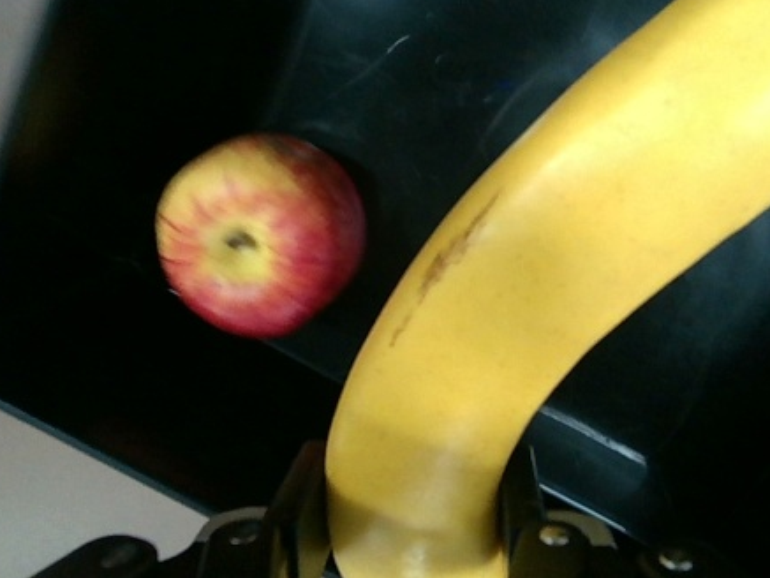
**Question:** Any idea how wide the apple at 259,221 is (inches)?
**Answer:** I'd put it at 2.9 inches.

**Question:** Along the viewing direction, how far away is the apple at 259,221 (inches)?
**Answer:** Around 9.0 inches.

